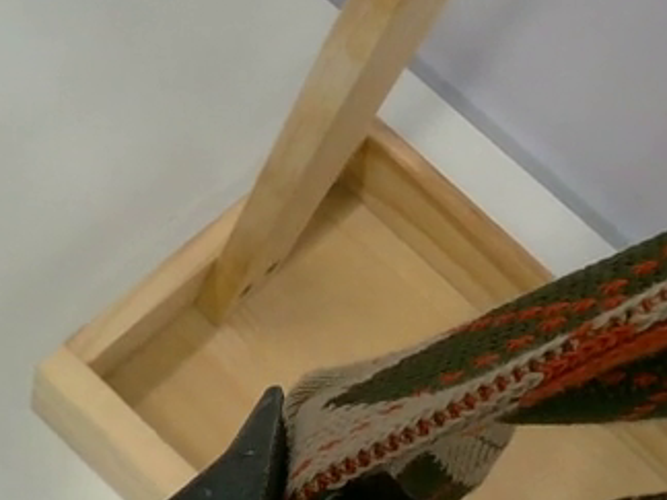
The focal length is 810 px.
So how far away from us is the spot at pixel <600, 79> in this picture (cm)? 52.9 centimetres
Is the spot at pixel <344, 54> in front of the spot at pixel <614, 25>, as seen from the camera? yep
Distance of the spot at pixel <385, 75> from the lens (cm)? 28.2 centimetres
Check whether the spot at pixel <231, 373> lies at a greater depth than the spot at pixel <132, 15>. nope
